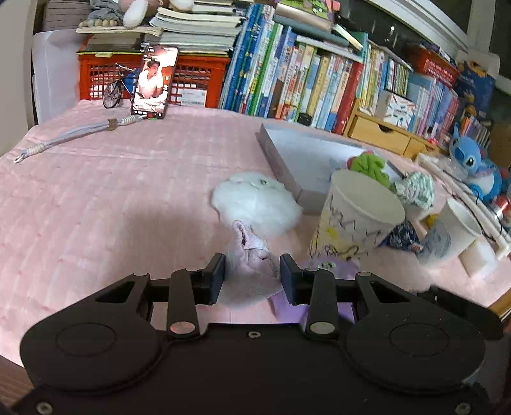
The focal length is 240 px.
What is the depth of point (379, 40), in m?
0.533
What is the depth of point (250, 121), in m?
0.530
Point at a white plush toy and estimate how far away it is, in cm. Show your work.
Pixel: (251, 198)
Opposite edges: (215, 190), (299, 218)
Size in pixels = sqrt((299 - 215)^2 + (218 - 190)^2) = 89 px
True size: about 9.4 cm
Depth = focal length * true size / size in pixels = 240 * 9.4 / 89 = 25.3 cm
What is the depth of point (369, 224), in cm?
16.8
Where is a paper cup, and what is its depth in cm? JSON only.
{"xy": [361, 212], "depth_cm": 16.5}
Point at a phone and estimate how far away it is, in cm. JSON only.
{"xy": [149, 100], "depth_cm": 42.8}
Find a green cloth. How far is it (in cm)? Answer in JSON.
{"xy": [369, 164], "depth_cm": 37.5}
